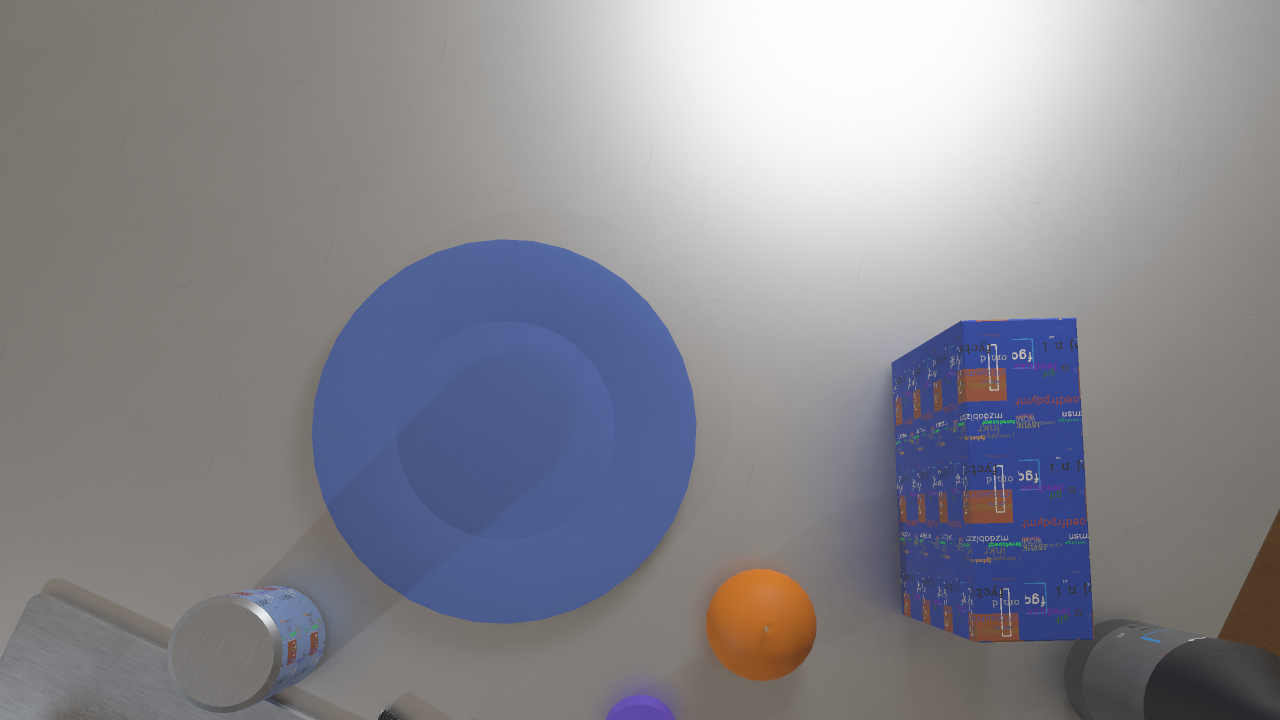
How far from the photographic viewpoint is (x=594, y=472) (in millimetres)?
957

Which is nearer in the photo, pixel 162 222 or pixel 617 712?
pixel 617 712

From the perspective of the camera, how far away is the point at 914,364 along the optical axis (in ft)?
2.912

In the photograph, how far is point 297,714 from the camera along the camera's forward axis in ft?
3.061

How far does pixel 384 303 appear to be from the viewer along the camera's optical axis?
958mm

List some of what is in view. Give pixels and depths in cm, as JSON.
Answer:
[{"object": "plate", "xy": [504, 431], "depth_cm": 96.0}, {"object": "can", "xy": [244, 647], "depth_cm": 82.9}]

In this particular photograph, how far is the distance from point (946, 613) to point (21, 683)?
1.910ft

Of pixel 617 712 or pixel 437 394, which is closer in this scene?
pixel 617 712

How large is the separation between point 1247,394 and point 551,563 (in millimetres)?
472

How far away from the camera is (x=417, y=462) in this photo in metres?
0.957

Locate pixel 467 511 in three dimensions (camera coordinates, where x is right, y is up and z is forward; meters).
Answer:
(-0.112, -0.099, 0.954)

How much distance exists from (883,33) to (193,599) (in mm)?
593

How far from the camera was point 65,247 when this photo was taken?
97.7cm

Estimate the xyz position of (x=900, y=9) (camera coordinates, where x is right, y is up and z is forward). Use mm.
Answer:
(177, 238, 994)

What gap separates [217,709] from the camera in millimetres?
827

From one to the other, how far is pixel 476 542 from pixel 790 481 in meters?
0.209

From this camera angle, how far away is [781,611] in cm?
89.0
